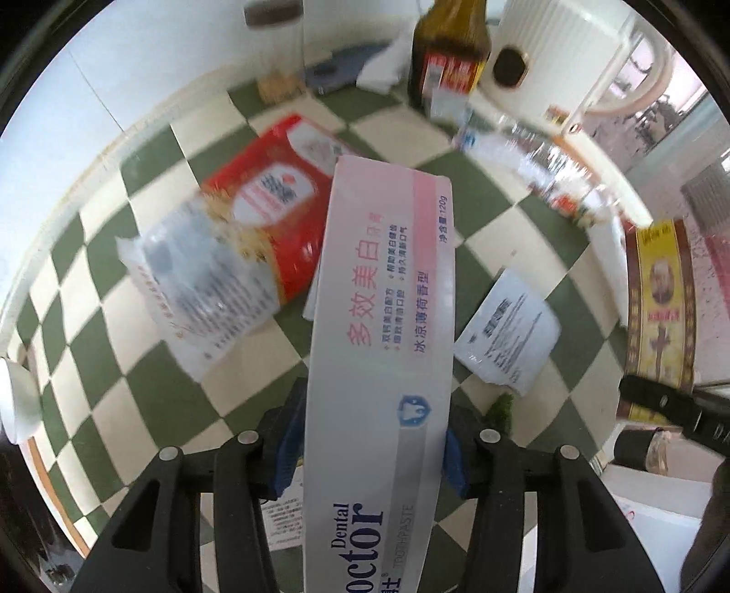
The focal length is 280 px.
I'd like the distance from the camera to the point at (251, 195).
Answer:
The depth is 21.8 centimetres.
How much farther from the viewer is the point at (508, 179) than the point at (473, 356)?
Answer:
The point at (508, 179) is farther by 4.5 centimetres.
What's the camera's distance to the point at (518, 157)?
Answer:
Around 26.9 centimetres.
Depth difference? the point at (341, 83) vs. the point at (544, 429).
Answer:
Roughly 6.3 centimetres.
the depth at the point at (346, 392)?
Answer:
About 8.5 centimetres.
